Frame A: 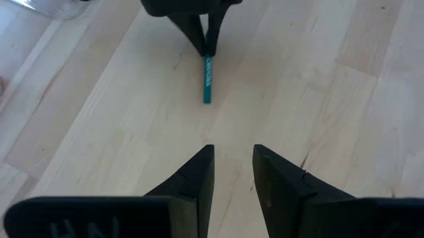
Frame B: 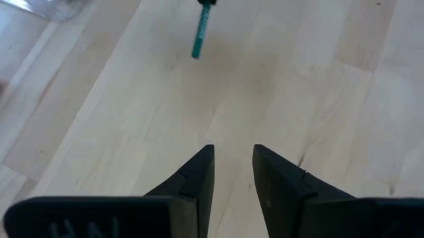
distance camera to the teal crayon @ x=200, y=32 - 21.4 cm.
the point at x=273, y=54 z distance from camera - 24.2 cm.
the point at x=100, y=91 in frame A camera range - 24.1 cm.
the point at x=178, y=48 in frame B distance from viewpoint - 24.9 cm.
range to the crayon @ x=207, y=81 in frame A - 23.5 cm.
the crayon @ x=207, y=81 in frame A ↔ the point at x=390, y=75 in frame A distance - 19.9 cm.
